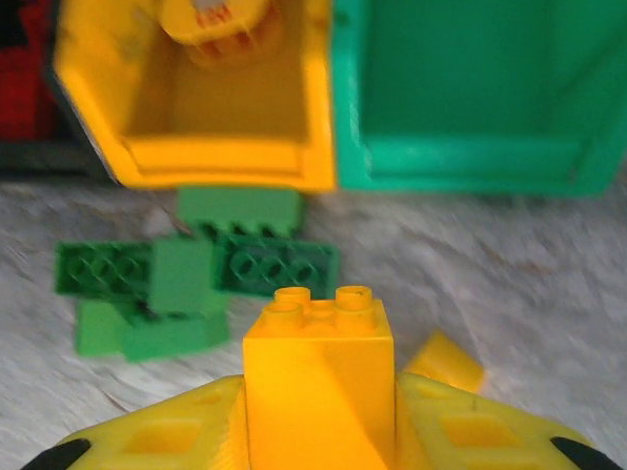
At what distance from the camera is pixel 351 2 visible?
16.0cm

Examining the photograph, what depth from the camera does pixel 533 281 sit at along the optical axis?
0.692 ft

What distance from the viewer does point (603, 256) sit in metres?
0.21

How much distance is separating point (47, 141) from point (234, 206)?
0.365 feet

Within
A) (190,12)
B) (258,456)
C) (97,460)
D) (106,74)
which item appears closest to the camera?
(97,460)

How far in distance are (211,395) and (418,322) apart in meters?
0.16

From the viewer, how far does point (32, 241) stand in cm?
27.2

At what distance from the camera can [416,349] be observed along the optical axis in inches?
8.61

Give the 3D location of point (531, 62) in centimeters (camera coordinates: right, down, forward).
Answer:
(11.7, -9.3, 21.9)

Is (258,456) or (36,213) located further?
(36,213)

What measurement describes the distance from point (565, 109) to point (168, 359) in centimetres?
25.5

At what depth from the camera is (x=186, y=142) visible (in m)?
0.20

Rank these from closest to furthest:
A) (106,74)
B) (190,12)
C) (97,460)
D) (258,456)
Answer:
1. (97,460)
2. (258,456)
3. (106,74)
4. (190,12)

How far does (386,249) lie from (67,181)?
186mm

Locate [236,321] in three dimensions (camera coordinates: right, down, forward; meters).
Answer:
(-0.045, 0.050, 0.240)

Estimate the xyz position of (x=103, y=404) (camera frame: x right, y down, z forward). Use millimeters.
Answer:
(-130, 105, 251)

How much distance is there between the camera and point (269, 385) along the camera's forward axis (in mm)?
83

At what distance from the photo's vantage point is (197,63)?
0.840 ft

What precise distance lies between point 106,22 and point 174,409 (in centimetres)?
19.7

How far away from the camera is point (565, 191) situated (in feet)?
0.60

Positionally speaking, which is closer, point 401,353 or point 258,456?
point 258,456

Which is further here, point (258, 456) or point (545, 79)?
point (545, 79)

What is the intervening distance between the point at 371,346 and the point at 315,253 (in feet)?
0.44
